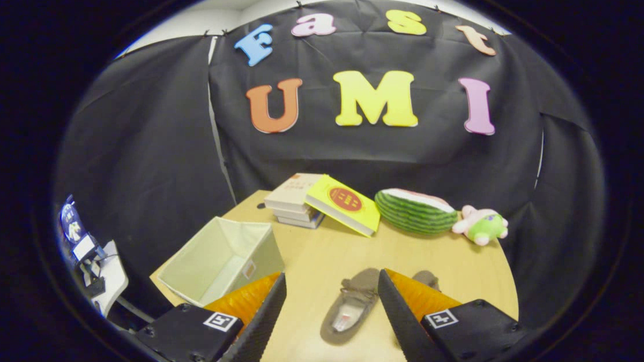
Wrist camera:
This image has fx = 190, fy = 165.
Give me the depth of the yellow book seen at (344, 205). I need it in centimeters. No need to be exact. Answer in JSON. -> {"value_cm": 63}
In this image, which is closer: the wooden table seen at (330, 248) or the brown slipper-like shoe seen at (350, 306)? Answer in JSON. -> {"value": "brown slipper-like shoe"}
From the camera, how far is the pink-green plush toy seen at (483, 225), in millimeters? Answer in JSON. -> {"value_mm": 420}
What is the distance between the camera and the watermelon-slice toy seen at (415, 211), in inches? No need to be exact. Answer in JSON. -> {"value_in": 21}
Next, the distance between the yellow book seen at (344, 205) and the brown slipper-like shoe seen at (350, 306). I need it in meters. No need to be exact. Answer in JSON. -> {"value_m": 0.38}
